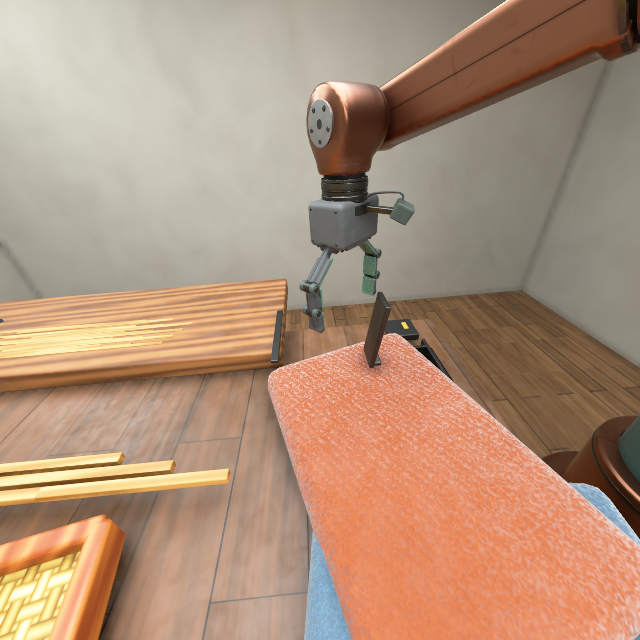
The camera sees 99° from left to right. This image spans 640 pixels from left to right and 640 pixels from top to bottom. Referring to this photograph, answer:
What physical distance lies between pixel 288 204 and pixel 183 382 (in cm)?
155.8

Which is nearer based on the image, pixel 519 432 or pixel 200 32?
pixel 519 432

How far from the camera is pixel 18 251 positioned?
1.928 meters

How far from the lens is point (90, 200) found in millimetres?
1785

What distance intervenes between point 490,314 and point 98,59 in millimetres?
2891

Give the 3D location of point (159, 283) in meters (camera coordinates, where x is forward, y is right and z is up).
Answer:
(2.128, -1.254, 0.285)

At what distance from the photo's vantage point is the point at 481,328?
1956 mm

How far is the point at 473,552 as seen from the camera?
0.299 m

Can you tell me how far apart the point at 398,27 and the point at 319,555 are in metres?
2.186

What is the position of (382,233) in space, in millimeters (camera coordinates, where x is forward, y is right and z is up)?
(2032, 466, 646)

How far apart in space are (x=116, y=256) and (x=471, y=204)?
2.607 metres

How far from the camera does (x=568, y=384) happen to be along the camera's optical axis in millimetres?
1488

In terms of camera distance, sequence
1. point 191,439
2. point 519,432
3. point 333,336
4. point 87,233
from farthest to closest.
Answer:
point 87,233, point 519,432, point 333,336, point 191,439

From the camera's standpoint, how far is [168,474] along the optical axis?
0.403 meters

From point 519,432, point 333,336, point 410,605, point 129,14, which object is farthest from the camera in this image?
point 129,14

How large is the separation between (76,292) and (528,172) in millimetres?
3435

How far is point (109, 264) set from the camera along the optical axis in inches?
79.58

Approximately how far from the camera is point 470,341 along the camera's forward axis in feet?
6.044

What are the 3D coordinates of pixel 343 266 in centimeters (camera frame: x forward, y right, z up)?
(215.4, 18.6, 42.3)

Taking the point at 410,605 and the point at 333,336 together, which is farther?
the point at 333,336

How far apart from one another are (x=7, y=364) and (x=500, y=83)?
105.3cm

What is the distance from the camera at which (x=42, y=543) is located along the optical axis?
0.330 m

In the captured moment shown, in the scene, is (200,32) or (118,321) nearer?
(118,321)
